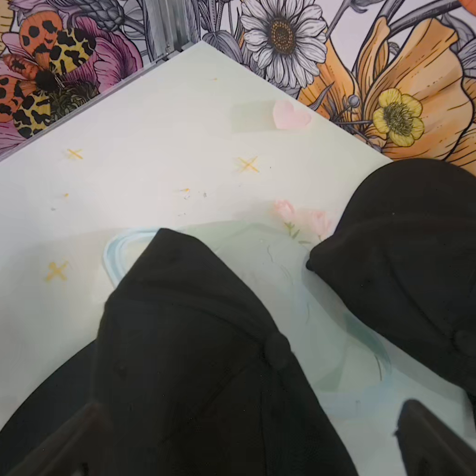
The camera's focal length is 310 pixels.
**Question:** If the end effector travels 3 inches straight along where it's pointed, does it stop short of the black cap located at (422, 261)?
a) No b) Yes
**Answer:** b

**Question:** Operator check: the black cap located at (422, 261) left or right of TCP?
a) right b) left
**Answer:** a

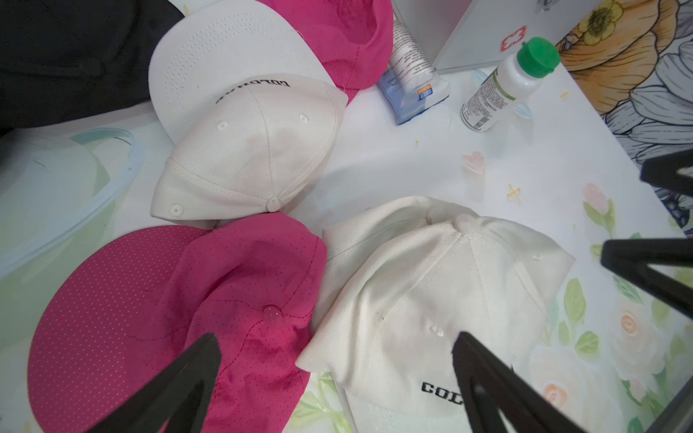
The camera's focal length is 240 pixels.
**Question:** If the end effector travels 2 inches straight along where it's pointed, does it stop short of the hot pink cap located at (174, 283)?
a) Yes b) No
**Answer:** a

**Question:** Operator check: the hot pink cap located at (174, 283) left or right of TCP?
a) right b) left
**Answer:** b

